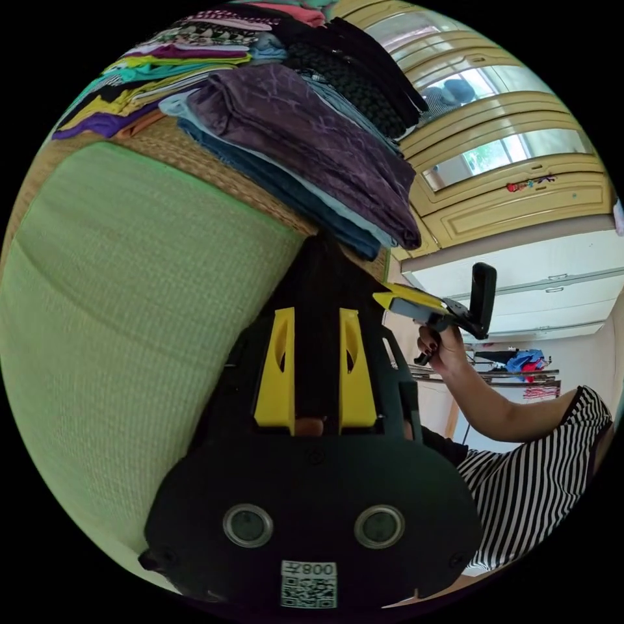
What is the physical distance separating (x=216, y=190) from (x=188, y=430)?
0.35m

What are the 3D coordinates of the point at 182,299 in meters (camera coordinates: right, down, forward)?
(-0.165, -0.025, 0.191)

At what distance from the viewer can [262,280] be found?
25.7cm

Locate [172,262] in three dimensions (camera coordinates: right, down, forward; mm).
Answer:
(-183, -72, 185)

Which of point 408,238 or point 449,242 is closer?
point 408,238

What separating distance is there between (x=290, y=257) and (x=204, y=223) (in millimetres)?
145

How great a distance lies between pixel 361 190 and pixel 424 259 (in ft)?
4.88

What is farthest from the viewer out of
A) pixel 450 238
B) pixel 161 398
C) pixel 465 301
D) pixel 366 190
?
pixel 465 301

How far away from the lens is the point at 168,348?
175 millimetres

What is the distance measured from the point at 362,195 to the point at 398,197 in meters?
0.07

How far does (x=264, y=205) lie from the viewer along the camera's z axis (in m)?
0.26

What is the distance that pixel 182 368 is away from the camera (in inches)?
7.17

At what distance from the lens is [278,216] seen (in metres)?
0.28

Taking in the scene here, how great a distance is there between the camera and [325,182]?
0.736 ft

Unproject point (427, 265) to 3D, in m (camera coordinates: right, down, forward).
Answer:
(0.973, -0.463, 1.356)

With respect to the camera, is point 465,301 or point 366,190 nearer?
point 366,190

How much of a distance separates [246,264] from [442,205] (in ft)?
4.16

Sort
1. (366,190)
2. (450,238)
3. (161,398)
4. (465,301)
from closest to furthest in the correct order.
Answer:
(161,398) < (366,190) < (450,238) < (465,301)

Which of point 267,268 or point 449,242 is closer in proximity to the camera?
point 267,268

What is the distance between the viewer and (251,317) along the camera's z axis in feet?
0.80

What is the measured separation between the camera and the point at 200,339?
0.20 meters

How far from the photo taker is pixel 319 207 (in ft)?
0.91

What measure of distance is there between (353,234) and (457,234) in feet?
4.24
